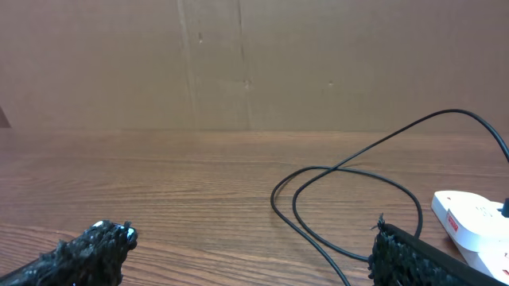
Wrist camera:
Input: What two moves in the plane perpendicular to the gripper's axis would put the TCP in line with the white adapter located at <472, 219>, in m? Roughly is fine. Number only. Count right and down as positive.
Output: 0.22, 0.11
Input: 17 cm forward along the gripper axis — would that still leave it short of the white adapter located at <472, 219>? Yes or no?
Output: no
